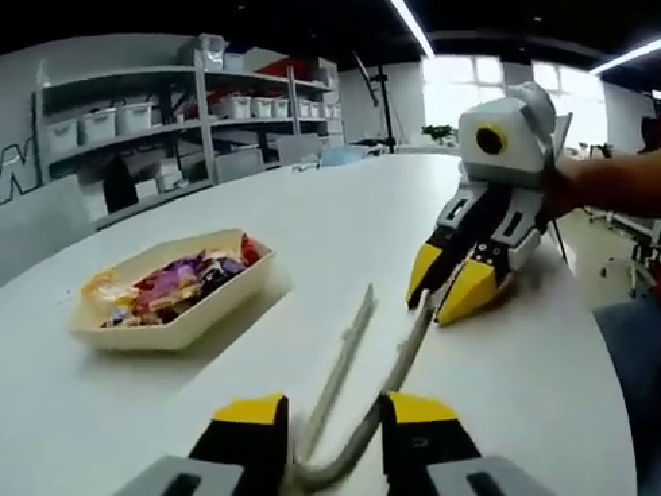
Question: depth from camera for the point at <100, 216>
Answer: The photo places the point at <100, 216> at a depth of 1.689 m.

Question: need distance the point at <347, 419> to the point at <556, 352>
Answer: Going straight from the point at <347, 419> to the point at <556, 352> covers 0.138 m.

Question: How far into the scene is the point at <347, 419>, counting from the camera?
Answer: From the lens, the point at <347, 419> is about 0.118 m away.

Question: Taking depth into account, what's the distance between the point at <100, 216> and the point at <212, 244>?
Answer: The straight-line distance between the point at <100, 216> and the point at <212, 244> is 2.173 m.

